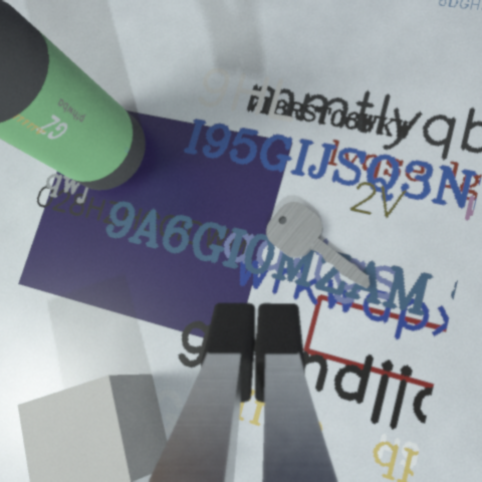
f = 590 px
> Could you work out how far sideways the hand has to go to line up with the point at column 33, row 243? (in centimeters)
From here, 12.1cm to the left.
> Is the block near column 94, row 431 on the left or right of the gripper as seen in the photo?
Pretty sure it's left.
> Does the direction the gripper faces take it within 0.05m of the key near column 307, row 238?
yes
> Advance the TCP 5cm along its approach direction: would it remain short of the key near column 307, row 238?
yes
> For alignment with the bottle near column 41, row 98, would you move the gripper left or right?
Looks like left.
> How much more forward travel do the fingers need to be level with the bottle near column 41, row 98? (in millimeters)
Around 88mm forward.
